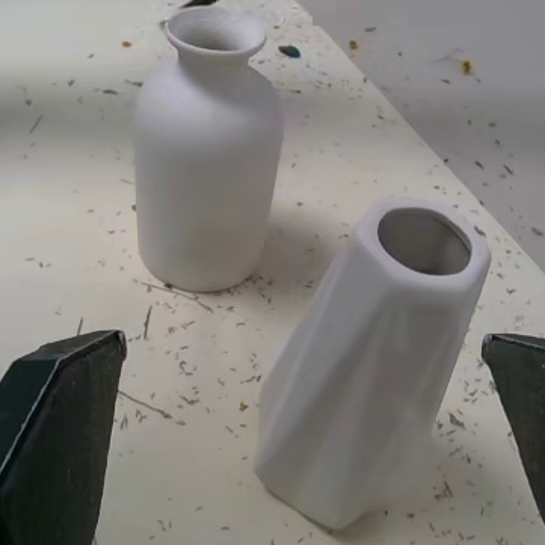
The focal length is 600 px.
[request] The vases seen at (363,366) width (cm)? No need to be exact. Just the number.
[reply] 6
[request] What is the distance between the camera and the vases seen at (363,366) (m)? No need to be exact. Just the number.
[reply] 0.19
